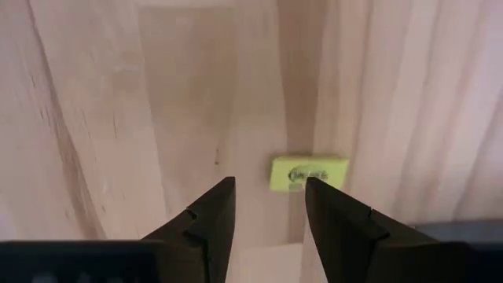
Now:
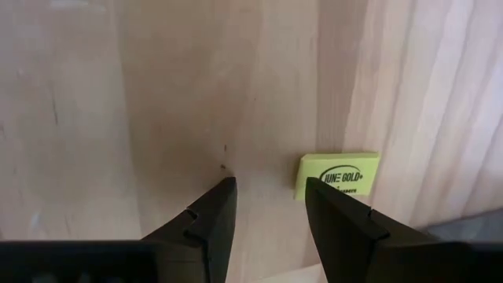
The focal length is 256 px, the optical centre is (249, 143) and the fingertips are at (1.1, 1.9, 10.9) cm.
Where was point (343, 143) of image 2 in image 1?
[312, 147]
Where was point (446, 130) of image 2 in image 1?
[420, 141]
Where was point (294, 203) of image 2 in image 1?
[270, 192]
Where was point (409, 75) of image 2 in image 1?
[371, 97]
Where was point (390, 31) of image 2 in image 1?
[346, 65]
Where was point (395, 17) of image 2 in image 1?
[350, 55]
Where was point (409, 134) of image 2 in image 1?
[378, 143]
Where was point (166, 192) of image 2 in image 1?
[181, 181]
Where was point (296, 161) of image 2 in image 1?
[271, 160]
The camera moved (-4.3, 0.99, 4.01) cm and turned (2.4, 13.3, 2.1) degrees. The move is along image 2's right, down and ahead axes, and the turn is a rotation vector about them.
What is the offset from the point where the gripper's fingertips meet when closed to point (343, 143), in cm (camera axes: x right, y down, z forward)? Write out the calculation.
Same point in image 1: (312, 147)
Lens distortion: small
With the camera's turn undone = (312, 147) rotated by (-2.4, -13.3, -2.1) degrees = (252, 156)
Shift in x = 252 − 343 = -91 px
Pixels from centre = 252 − 249 = 3 px
Depth = (focal length × move right − pixels from centre × move ahead) / shift = (256 × (-4.3) − 3 × 4.01) / (-91) = (-1100.8 − 12.03) / (-91) = -1112.83 / (-91) = 12.2 cm
Right of the camera = (x − centre x) × depth / focal length = (343 − 249) × 12.2 / 256 = 4.5 cm
Down from the camera = (y − centre y) × depth / focal length = (143 − 143) × 12.2 / 256 = 0.0 cm
Offset = (right, down, depth) − fingertips = (4.5, 0.0, 12.2) − (1.1, 1.9, 10.9) = (3.4, -1.9, 1.3) cm
Between the fingers? no
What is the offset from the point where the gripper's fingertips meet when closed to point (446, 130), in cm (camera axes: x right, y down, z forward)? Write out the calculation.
Same point in image 1: (420, 141)
Lens distortion: small
With the camera's turn undone = (420, 141) rotated by (-2.4, -13.3, -2.1) degrees = (344, 147)
Shift in x = 344 − 446 = -102 px
Pixels from centre = 344 − 249 = 95 px
Depth = (focal length × move right − pixels from centre × move ahead) / shift = (256 × (-4.3) − 95 × 4.01) / (-102) = (-1100.8 − 380.95) / (-102) = -1481.75 / (-102) = 14.5 cm
Right of the camera ≈ 11.3 cm
Down from the camera ≈ -0.8 cm
Offset = (right, down, depth) − fingertips = (11.3, -0.8, 14.5) − (1.1, 1.9, 10.9) = (10.2, -2.7, 3.6) cm
Between the fingers? no
